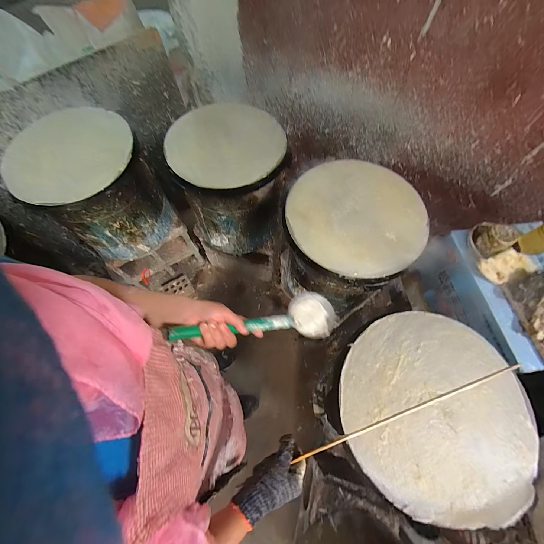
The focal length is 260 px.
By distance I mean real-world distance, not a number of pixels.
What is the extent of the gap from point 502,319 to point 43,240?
142.4 cm

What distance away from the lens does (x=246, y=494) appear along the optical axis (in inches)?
15.79

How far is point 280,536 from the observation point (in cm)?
114.8

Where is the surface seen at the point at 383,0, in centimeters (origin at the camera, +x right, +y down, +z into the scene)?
(30.2, -73.5, 70.9)

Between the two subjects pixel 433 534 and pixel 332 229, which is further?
pixel 433 534

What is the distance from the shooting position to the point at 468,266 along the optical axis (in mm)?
731

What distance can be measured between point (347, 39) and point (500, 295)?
880mm

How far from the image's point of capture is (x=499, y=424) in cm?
51.8

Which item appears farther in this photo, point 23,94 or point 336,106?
point 336,106

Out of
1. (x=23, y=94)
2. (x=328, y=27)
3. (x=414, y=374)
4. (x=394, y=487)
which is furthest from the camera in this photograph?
(x=328, y=27)

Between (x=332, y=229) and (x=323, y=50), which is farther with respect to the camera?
(x=323, y=50)

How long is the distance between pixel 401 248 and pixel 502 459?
0.465 metres

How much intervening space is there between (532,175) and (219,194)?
1.066 m

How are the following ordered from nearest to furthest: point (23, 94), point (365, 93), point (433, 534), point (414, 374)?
point (414, 374)
point (23, 94)
point (365, 93)
point (433, 534)

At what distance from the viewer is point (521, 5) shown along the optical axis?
613mm

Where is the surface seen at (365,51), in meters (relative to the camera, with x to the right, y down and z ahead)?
(0.296, -0.696, 0.827)

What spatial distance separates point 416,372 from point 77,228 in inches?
43.22

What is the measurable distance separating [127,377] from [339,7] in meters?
1.073

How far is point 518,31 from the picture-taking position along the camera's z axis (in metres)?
0.649

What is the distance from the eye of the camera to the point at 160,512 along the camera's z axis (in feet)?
0.801

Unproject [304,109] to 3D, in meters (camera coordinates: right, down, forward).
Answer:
(0.135, -0.684, 1.100)

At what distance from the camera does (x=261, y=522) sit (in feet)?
4.037

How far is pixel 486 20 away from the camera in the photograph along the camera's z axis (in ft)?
2.149
